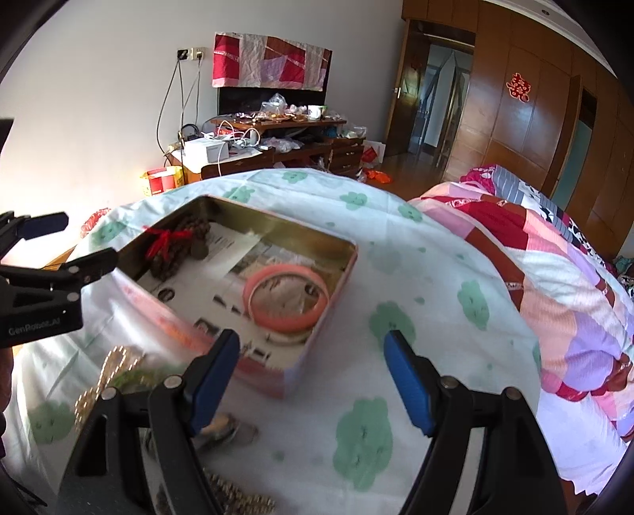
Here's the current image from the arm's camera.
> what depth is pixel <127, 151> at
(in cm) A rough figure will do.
About 96 cm from the camera.
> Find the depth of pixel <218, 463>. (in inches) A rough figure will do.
Looks like 4 in.
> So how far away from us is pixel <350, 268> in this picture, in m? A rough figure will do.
It's 0.20 m away.
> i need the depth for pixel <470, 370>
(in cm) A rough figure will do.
Roughly 17 cm.
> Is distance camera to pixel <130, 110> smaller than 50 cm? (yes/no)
No
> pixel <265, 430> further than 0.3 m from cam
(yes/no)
No
